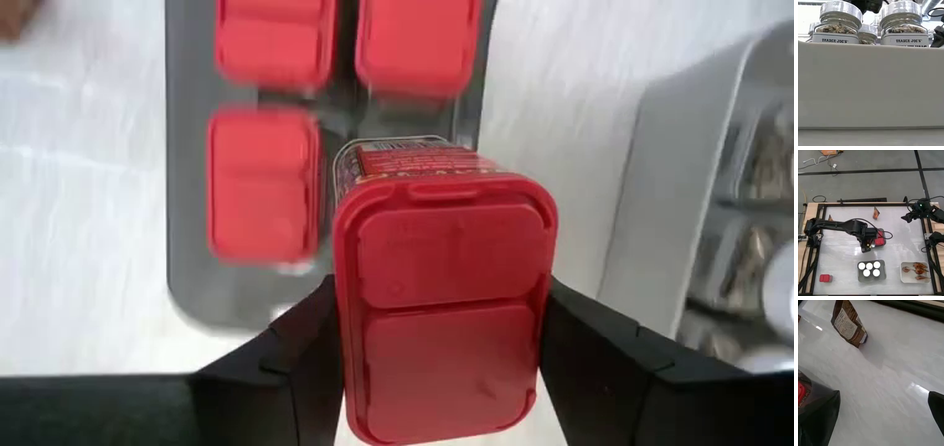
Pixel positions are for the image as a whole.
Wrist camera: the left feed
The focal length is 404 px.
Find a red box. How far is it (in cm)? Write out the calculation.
Position in the image: (440, 311)
Opposite edges: (337, 298), (546, 292)
Apparent size = √((546 − 337)² + (298 − 292)²) = 209 px
True size ≈ 4.6 cm
Depth = focal length × true size / apparent size = 404 × 4.6 / 209 = 8.9 cm
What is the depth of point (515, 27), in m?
0.235
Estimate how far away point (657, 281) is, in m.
0.198
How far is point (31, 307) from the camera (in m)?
0.256
